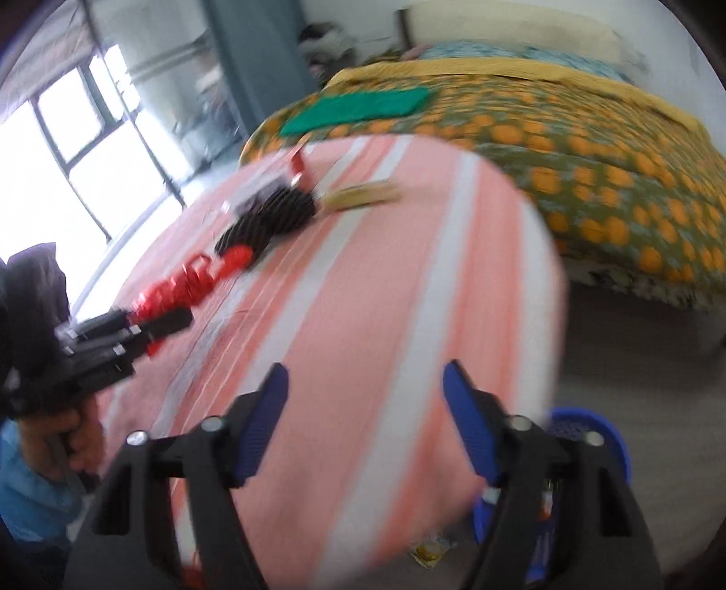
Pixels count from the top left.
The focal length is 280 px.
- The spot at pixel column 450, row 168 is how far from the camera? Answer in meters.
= 0.326
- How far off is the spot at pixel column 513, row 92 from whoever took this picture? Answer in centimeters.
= 51.6
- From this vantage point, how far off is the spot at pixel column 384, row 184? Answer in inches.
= 11.6
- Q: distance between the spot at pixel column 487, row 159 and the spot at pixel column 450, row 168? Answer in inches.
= 4.6
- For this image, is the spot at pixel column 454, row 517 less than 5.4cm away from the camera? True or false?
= false
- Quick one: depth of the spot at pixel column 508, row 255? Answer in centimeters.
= 21.7
